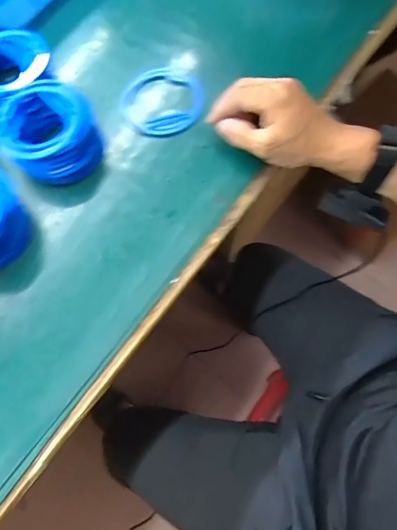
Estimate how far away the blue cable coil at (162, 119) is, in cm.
48.0
